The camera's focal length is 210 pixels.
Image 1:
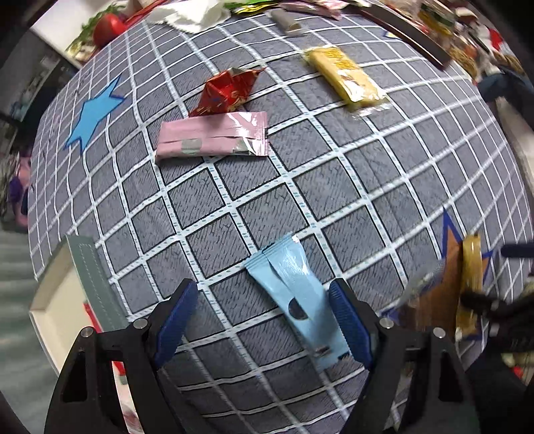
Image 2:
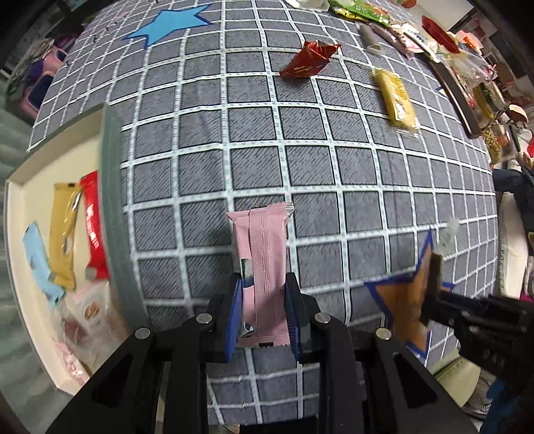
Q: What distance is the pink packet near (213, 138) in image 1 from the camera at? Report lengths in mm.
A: 122 mm
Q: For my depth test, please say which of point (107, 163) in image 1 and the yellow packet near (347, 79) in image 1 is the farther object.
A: Point (107, 163) in image 1
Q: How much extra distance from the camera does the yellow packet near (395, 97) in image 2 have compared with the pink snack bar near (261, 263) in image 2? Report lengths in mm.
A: 29 mm
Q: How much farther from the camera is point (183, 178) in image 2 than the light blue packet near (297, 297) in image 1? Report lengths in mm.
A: 22 mm
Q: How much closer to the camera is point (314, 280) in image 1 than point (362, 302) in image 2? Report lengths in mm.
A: 29 mm
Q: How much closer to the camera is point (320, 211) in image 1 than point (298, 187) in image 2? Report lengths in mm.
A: 24 mm
